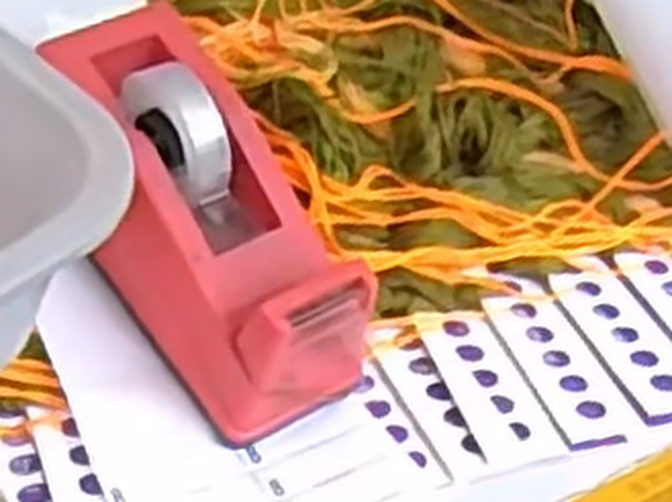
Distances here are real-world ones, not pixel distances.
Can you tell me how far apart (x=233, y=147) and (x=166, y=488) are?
0.394ft

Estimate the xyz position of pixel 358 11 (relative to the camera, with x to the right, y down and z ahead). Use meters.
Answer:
(0.009, -0.099, 0.557)

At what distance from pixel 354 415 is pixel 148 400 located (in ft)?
0.25

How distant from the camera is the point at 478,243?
0.54m

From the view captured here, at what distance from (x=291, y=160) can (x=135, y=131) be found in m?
0.08

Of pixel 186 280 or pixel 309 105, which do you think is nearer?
pixel 186 280

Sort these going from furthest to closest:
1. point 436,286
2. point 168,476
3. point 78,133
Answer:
1. point 436,286
2. point 168,476
3. point 78,133

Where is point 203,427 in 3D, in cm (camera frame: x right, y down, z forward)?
(-4.7, 6.2, 46.3)

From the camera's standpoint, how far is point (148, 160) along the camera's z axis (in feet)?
1.48

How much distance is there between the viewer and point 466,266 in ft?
1.75

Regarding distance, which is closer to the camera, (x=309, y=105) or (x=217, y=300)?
(x=217, y=300)

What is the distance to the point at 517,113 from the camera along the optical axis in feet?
1.85

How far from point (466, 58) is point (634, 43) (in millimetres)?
72

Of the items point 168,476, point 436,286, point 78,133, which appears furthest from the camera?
point 436,286

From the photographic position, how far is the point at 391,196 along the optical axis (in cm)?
52.8

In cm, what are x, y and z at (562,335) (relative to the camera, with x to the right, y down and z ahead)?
(8.7, 3.3, 51.7)

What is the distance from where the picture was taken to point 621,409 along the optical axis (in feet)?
1.62

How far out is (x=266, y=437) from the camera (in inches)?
18.52

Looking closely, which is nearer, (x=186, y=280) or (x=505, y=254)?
(x=186, y=280)

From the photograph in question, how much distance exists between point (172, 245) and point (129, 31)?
0.09 metres

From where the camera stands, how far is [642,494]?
1.539ft

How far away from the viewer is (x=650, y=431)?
1.607ft
